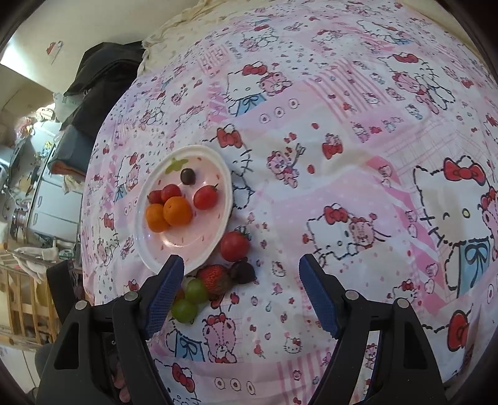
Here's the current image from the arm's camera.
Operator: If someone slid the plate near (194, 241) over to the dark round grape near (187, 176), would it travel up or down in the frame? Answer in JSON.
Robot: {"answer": "up"}
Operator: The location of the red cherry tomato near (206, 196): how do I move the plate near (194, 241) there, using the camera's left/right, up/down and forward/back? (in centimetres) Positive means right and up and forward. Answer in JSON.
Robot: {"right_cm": 2.0, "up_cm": 6.2, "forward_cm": -1.2}
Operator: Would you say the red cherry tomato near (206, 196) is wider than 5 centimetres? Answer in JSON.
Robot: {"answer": false}
